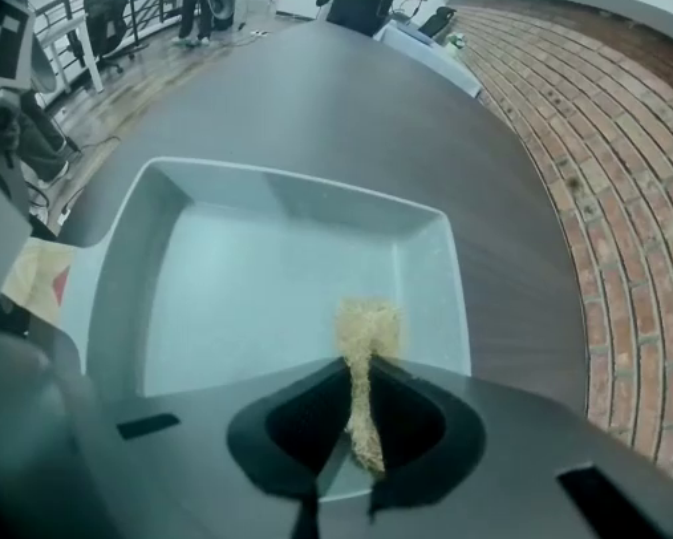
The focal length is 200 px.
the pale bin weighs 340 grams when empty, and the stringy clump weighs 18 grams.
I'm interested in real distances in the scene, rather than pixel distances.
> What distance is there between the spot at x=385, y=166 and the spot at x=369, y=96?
14.6 cm
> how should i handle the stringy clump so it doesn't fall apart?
pinch it gently but firmly around the middle and move it slowly so strands don't pull loose.
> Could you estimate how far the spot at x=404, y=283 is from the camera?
14.6 cm
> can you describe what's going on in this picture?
a gripper with dark fingers is pinching a clump of stringy, fibrous material over a pale, shallow bin on a dark table. there's a brick surface along the right side. a wooden floor, some furniture and a person's legs show up in the background.
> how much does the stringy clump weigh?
18 grams
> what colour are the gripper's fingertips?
black
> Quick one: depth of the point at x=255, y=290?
11.9 cm
